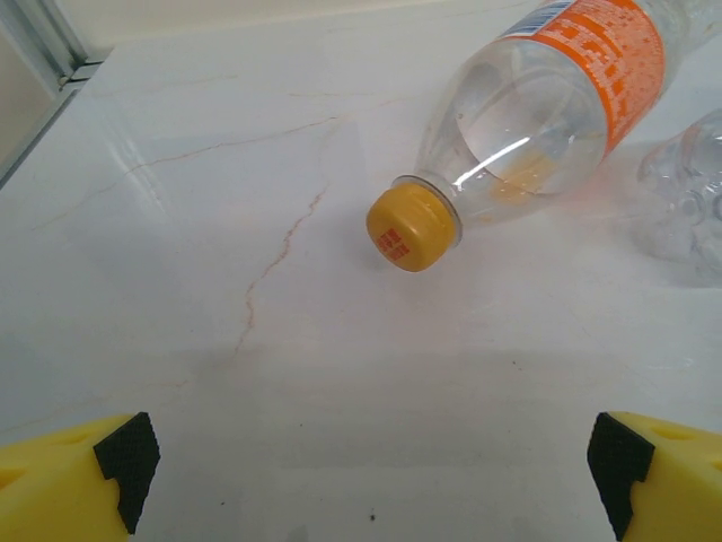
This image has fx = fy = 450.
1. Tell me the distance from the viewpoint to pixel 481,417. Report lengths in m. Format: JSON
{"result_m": 0.150}
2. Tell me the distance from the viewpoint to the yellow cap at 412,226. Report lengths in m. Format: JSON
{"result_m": 0.147}
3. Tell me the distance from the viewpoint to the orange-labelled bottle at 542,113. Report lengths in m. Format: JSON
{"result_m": 0.160}
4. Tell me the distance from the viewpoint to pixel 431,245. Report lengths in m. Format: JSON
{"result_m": 0.150}
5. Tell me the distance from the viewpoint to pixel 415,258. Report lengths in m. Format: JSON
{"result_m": 0.153}
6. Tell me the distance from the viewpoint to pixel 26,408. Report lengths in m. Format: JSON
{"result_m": 0.175}
